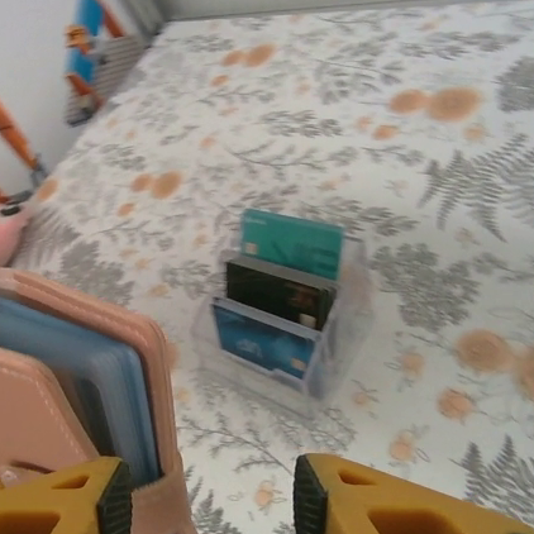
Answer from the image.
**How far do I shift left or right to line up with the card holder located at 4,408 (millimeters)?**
left: 51mm

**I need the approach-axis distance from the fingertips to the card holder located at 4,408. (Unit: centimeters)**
2.8cm

